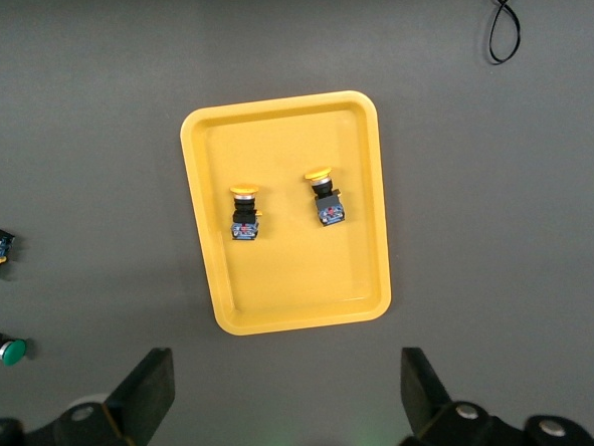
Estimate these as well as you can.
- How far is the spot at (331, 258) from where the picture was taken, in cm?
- 59.6cm
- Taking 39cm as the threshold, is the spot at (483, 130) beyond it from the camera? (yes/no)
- Yes
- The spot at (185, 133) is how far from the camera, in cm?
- 52.3cm
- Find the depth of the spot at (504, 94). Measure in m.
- 0.539m
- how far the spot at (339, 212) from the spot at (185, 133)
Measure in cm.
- 23.5cm
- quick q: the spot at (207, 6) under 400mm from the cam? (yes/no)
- No
